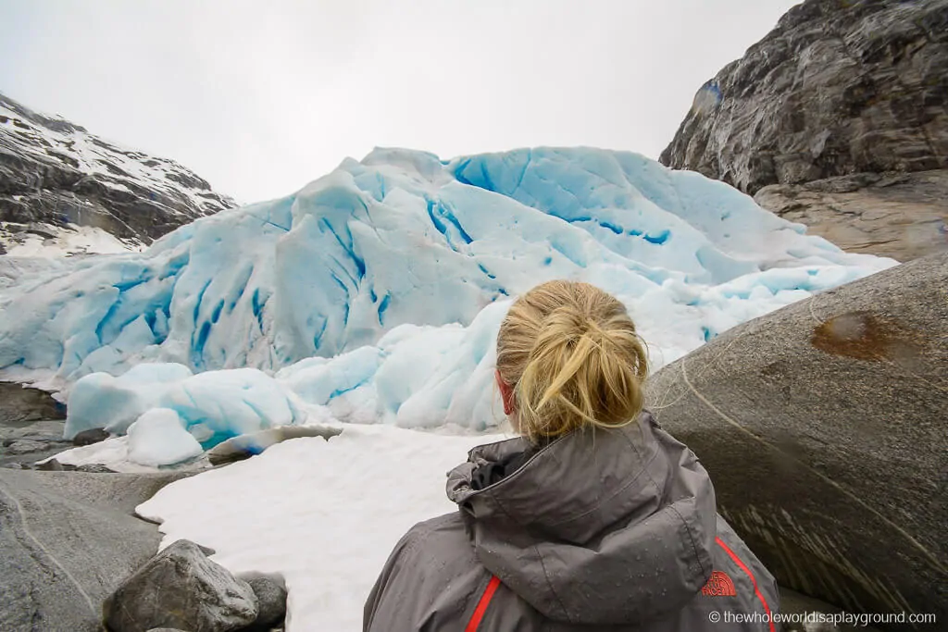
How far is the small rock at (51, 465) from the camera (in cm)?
415.6
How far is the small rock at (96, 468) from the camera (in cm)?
402.7
